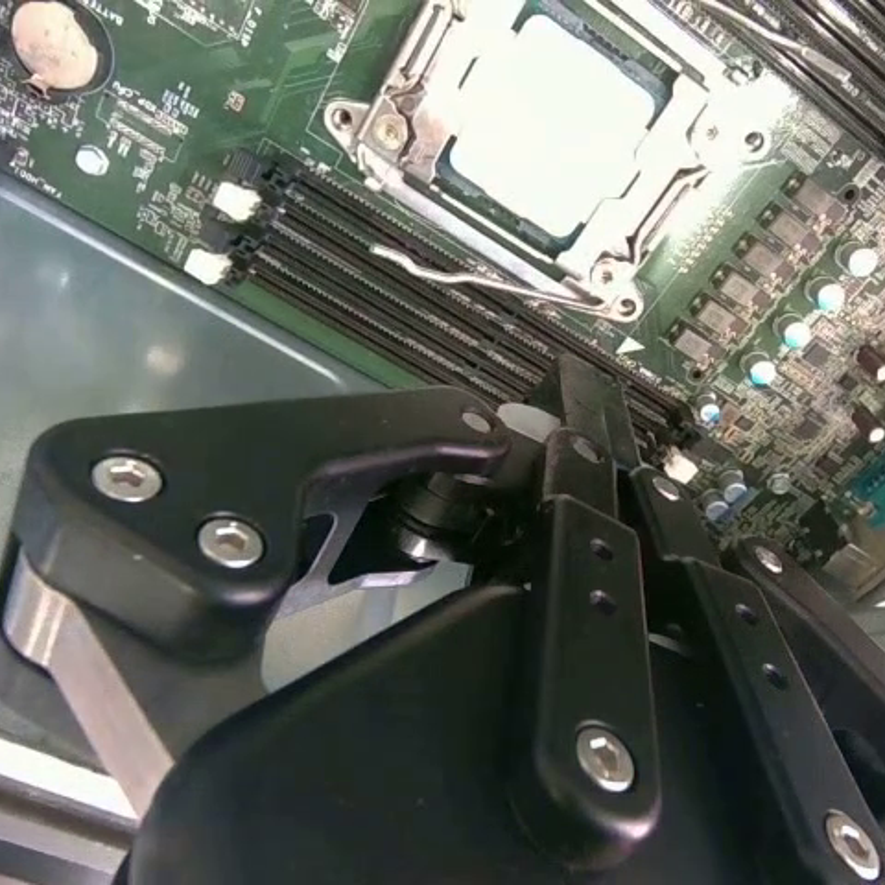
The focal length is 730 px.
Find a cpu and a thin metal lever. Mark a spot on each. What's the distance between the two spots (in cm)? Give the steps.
Cpu: pixel (550, 111), depth ≈ 18.5 cm
Thin metal lever: pixel (485, 281), depth ≈ 21.4 cm
Gap across the image ≈ 4.1 cm
Depth gap = 21.4 - 18.5 = 2.9 cm
Straight-line distance = sqrt(gap across the image^2 + depth gap^2) = sqrt(4.1^2 + 2.9^2) = 5.0 cm
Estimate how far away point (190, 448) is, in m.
0.079
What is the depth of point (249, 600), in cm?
6.7
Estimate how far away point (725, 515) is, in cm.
25.9
